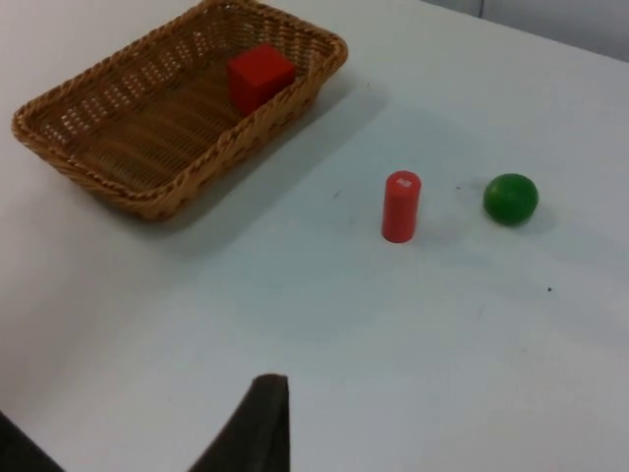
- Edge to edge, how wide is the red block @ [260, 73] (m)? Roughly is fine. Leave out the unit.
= 0.07
